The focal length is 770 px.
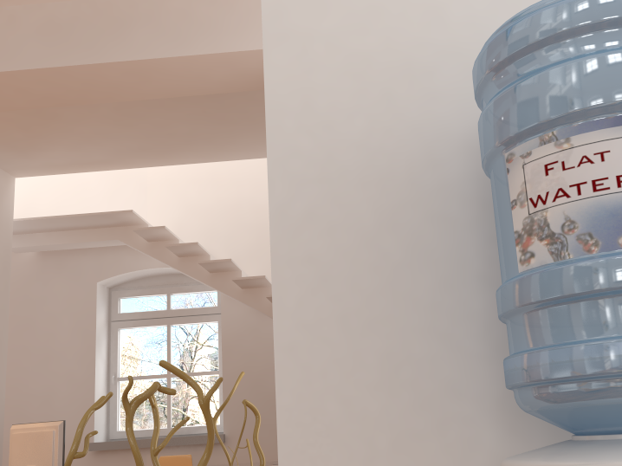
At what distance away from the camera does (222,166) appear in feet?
27.3

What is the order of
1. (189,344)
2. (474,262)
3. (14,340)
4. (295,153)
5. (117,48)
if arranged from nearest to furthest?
(474,262)
(295,153)
(117,48)
(14,340)
(189,344)

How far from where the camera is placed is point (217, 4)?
4.31m

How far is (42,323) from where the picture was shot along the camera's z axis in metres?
8.12

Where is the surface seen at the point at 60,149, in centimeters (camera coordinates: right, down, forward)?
(-209, -70, 658)

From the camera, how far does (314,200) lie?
1390mm

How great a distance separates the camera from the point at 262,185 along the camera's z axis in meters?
8.22

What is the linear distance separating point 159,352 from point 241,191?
2.95m

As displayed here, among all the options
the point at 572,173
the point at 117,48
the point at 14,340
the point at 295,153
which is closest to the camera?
the point at 572,173

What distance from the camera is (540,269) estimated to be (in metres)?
0.95

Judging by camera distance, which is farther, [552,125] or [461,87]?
[461,87]

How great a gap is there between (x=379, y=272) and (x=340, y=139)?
0.85 feet

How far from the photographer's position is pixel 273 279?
4.47ft

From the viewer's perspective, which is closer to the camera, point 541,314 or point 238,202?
point 541,314

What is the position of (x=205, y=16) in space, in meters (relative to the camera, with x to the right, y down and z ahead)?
(-0.58, -1.19, 4.30)

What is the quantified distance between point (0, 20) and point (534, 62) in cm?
411

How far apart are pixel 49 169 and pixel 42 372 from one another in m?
2.25

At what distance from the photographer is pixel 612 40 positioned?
37.2 inches

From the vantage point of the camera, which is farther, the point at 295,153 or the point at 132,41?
the point at 132,41

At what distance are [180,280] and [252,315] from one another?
3.40 ft

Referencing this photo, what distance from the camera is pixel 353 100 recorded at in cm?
143

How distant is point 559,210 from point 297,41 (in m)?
0.71

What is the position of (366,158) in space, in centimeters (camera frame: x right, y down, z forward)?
(10, -14, 140)
